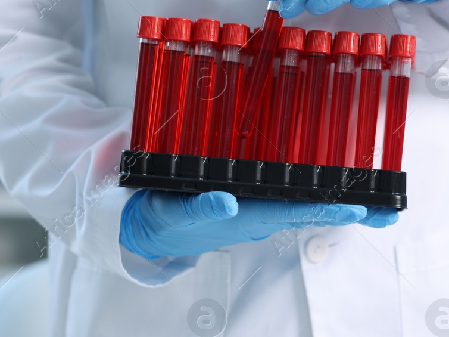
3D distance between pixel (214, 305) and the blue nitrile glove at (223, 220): 12.7 centimetres
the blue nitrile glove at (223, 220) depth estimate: 84.4 centimetres
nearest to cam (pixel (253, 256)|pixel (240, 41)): pixel (240, 41)
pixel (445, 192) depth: 97.3 centimetres
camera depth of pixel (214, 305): 94.7 centimetres
